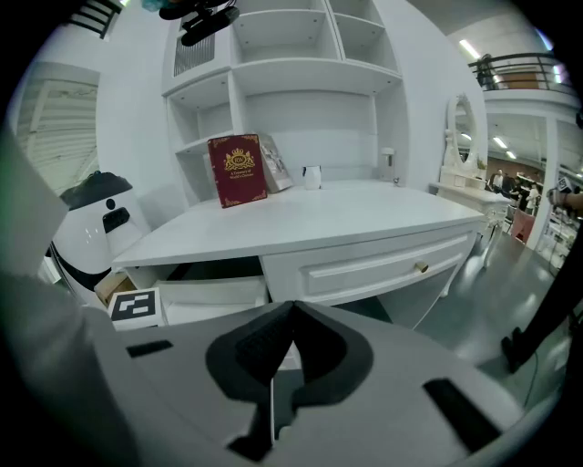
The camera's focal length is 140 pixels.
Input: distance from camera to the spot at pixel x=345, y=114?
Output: That's 0.581 m.
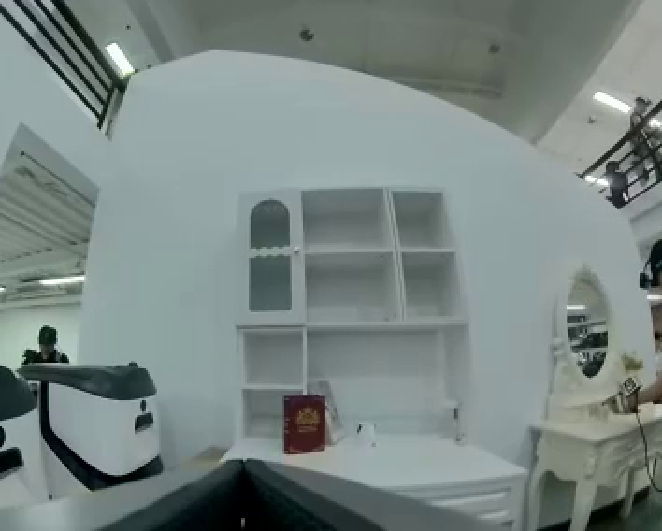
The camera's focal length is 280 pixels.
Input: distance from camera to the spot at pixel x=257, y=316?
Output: That's 1.156 m.
